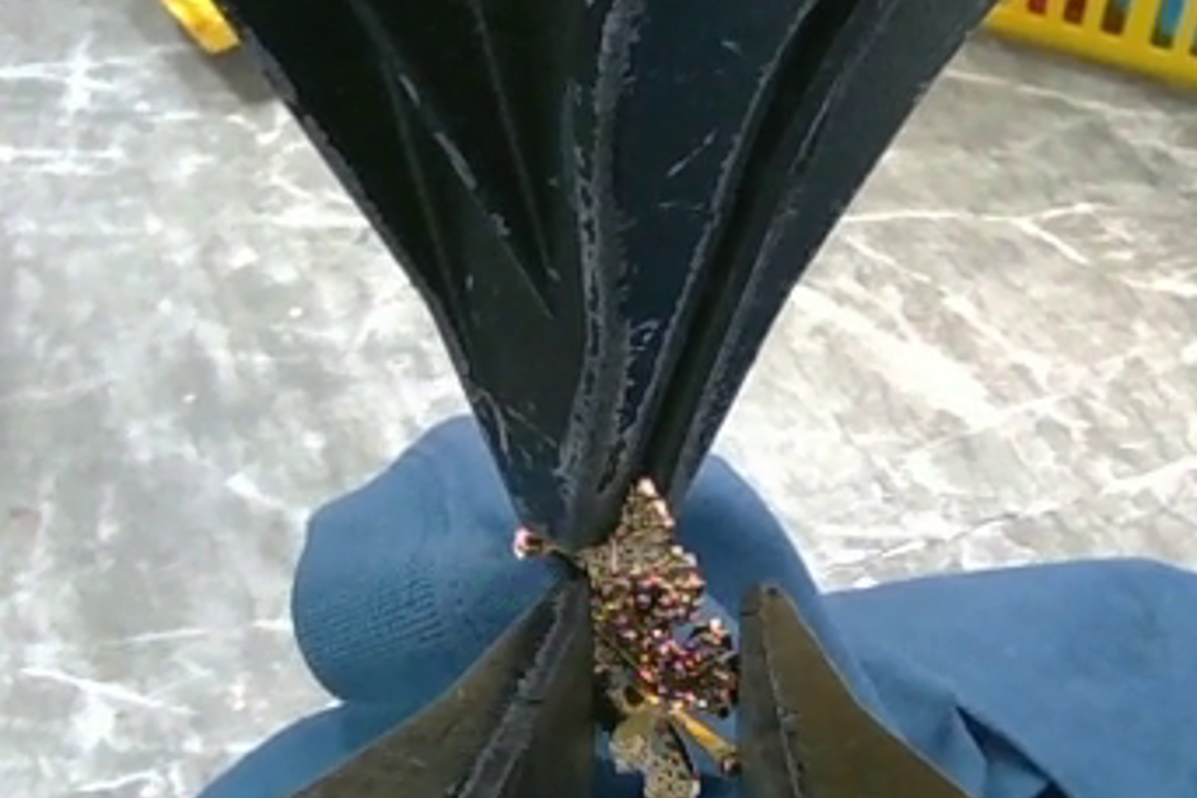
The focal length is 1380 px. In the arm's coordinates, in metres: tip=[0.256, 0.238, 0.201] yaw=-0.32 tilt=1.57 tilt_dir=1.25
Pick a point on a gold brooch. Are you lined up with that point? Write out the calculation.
Gold brooch: at (666, 663)
Where the gripper would land, going straight down: (662, 617)
Error right in the image ≈ 0.001 m
Error up in the image ≈ -0.006 m
Image right, in the arm's axes = (cos(yaw), sin(yaw)) = (cos(-0.32), sin(-0.32)) = (0.949, -0.315)
Image up, in the arm's axes = (-sin(yaw), cos(yaw)) = (0.315, 0.949)
Move = error right × image right + error up × image up = 0.001 × (0.949, -0.315) + (-0.006) × (0.315, 0.949) = (-0.001, -0.006) m
New position = tip + move = (0.256, 0.238) + (-0.001, -0.006) = (0.255, 0.232) m
Length of the move = √((-0.001)² + (-0.006)²) = 0.006 m
Lined up (within 0.02 m)? 0.006 < 0.02, so yes
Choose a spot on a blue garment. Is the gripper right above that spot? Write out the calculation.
Blue garment: at (1195, 708)
Where the gripper would land, going straight down: (662, 617)
Error right in the image ≈ 0.116 m
Error up in the image ≈ 0.085 m (measured parallel to the ground, though from here the point appears below the landing spot)
Image right, in the arm's axes = (cos(yaw), sin(yaw)) = (cos(-0.32), sin(-0.32)) = (0.949, -0.315)
Image up, in the arm's axes = (-sin(yaw), cos(yaw)) = (0.315, 0.949)
Move = error right × image right + error up × image up = 0.116 × (0.949, -0.315) + 0.085 × (0.315, 0.949) = (0.137, 0.044) m
New position = tip + move = (0.256, 0.238) + (0.137, 0.044) = (0.393, 0.282) m
Length of the move = √(0.137² + 0.044²) = 0.144 m
Lined up (within 0.02 m)? 0.144 ≥ 0.02, so no
